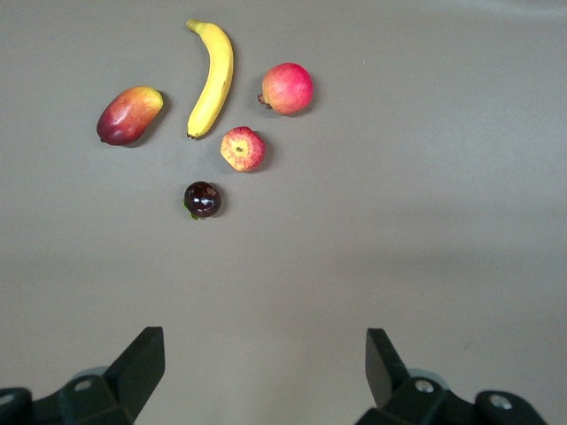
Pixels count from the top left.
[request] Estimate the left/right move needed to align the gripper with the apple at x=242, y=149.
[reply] 2.3 inches to the left to line up with the apple at x=242, y=149.
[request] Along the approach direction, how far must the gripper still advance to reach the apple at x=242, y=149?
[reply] 14.8 inches along the approach axis.
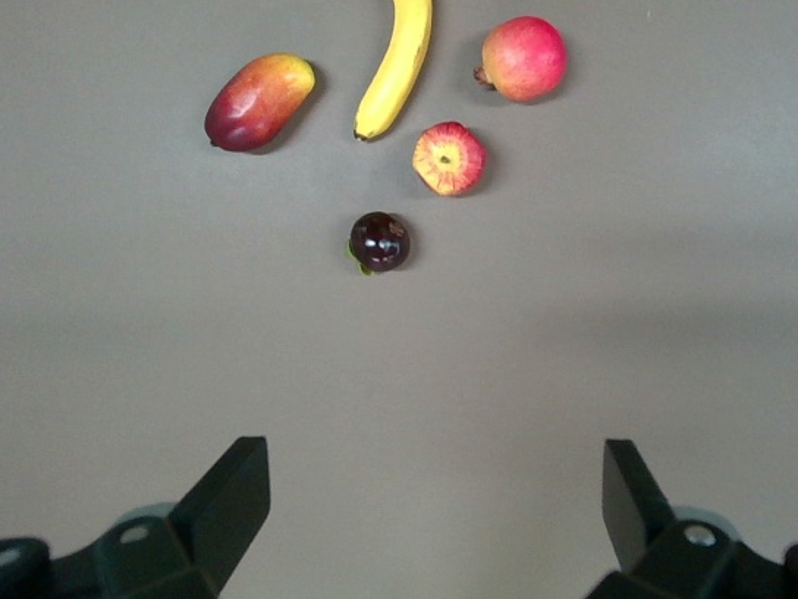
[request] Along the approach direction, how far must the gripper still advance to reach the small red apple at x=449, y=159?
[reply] 14.8 inches along the approach axis.
